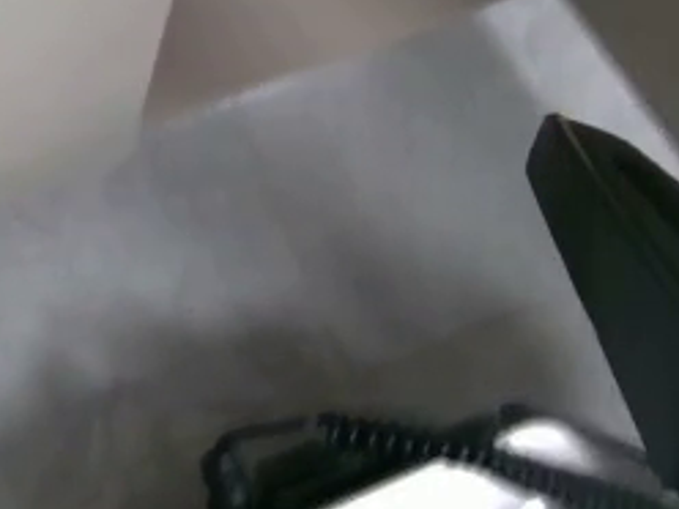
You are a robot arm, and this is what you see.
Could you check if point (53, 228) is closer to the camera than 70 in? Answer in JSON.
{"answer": true}
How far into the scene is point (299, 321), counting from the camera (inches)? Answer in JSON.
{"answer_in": 31.5}
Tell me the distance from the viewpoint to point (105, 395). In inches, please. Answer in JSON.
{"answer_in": 29.2}
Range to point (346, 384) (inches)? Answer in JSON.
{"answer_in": 31.9}
